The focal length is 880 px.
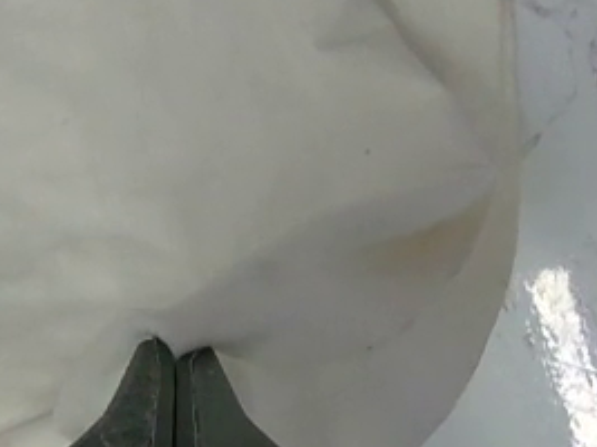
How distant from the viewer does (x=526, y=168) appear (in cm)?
33.1

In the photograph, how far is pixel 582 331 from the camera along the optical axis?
12.86 inches

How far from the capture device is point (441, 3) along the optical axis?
337 millimetres

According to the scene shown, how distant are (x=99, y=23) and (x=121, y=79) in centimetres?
2.6

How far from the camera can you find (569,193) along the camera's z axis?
32.8cm

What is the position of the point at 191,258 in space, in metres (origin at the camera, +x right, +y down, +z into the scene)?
(-0.044, 0.014, 0.355)

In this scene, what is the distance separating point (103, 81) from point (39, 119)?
0.034m

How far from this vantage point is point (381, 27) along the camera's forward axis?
341 millimetres

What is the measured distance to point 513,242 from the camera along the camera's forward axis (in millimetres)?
333

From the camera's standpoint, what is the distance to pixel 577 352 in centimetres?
32.7

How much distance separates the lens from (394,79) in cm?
33.9

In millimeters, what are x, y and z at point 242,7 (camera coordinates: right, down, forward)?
(-23, -86, 352)

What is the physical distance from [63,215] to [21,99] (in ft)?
0.180

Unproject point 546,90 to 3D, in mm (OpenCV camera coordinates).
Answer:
(88, -48, 330)

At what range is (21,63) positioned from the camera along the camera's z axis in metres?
0.371

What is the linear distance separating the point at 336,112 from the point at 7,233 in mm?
151

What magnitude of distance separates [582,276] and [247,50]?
0.152 m

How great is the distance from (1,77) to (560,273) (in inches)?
9.57
